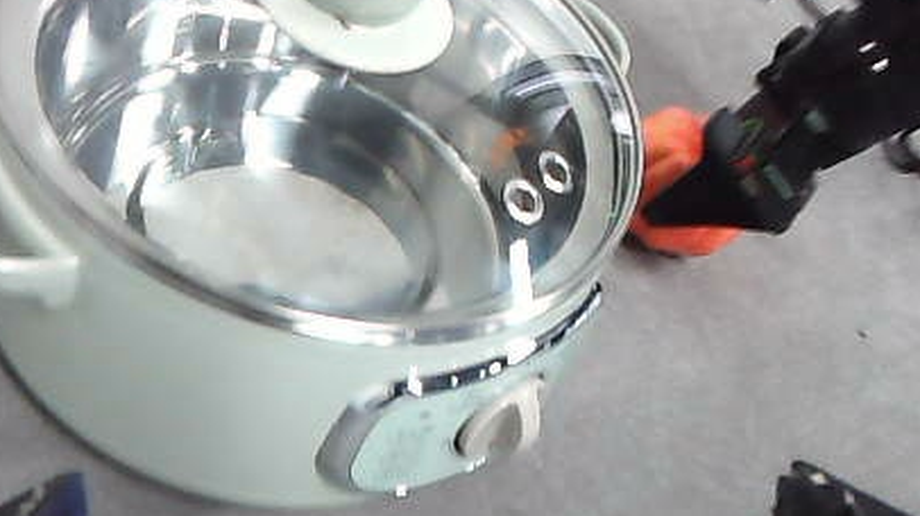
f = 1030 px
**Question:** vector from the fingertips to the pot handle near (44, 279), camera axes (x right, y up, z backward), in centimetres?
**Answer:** -11.9, 3.1, -18.0

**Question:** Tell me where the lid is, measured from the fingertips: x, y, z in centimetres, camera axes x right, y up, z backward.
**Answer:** -7.1, 12.5, -32.3

